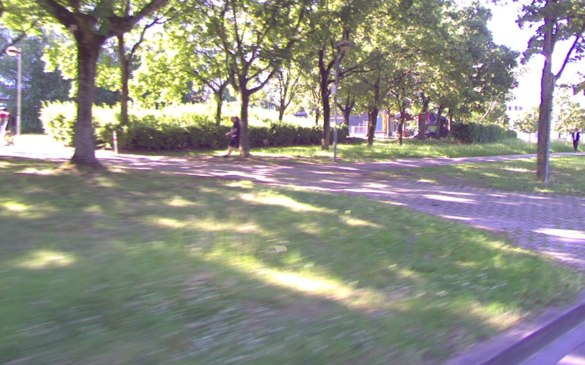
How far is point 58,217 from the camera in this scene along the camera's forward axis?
652 centimetres

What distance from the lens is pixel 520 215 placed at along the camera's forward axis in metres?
9.05

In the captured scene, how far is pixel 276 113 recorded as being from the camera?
119 feet

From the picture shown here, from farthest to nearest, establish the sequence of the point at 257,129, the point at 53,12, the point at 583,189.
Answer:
the point at 257,129
the point at 583,189
the point at 53,12

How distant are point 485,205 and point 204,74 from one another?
23.2 m

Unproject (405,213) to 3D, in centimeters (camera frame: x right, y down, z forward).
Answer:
(177, 46, 787)

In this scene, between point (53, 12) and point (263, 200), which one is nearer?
point (263, 200)

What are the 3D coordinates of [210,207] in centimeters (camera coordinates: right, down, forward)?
(-127, 36, 762)

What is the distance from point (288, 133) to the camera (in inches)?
1325

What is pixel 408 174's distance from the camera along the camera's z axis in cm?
1469

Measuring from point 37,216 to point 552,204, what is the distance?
9793mm

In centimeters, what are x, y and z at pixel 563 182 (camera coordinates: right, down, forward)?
(734, -2, 1360)

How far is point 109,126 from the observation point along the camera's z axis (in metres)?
20.8

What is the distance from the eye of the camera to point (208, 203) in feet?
26.6

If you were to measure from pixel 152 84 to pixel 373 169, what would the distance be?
16.1m

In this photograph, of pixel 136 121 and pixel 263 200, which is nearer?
pixel 263 200

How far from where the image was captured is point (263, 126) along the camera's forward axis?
30.7 meters

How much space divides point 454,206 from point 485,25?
33293 millimetres

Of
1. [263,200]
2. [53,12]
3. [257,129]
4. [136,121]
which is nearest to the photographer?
[263,200]

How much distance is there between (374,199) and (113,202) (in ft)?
15.1

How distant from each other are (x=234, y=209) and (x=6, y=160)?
35.3 feet

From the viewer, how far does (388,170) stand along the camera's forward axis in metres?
15.7

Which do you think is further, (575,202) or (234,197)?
(575,202)
